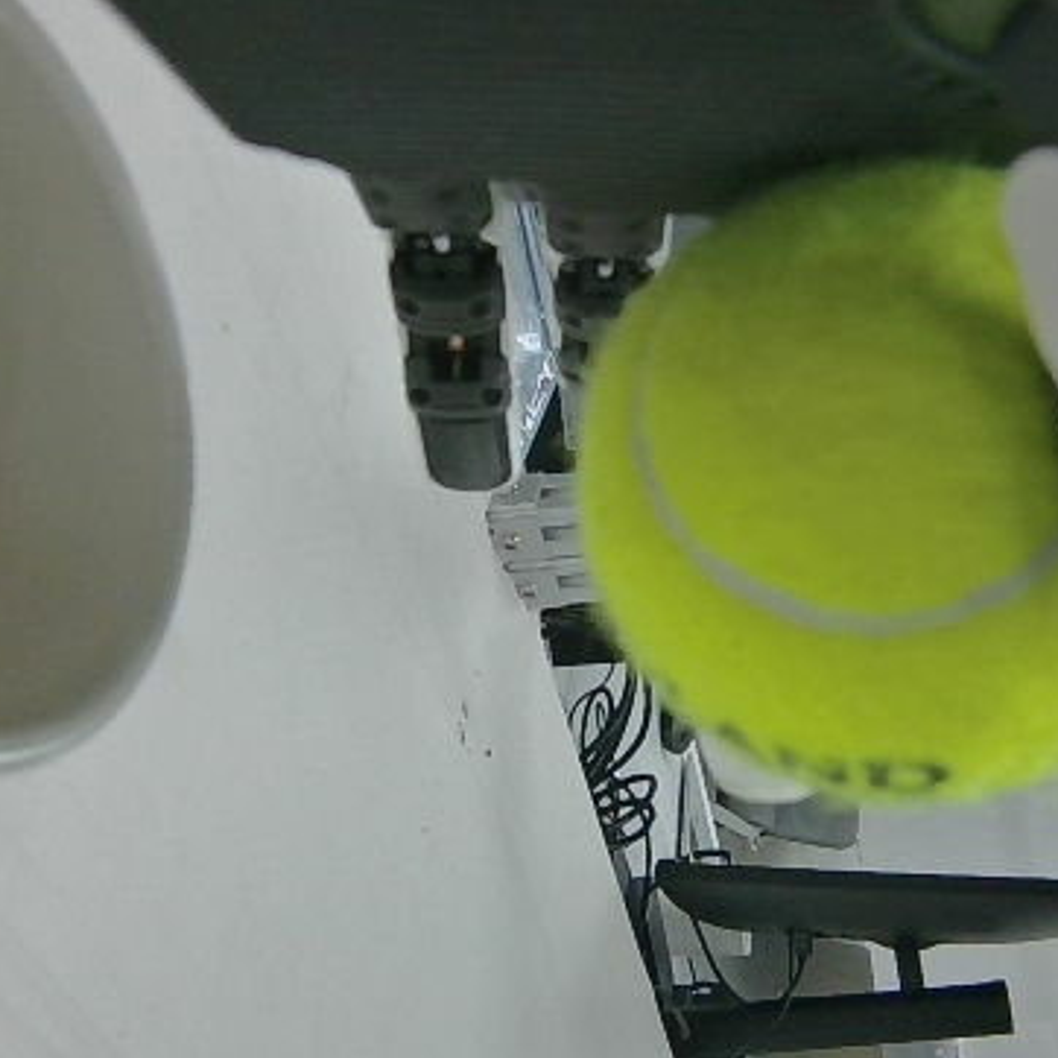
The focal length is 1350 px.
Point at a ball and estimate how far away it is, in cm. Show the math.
Location: (846, 565)
Edge pixels: (744, 206), (924, 798)
Size in the image = sqrt((924 - 744)**2 + (798 - 206)**2) = 619 px
Real size ~ 4.7 cm
Depth = focal length * real size / size in the image = 1350 * 4.7 / 619 = 10.3 cm
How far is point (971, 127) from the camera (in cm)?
9.2
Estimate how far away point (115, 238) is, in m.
0.194
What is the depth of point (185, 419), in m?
0.202
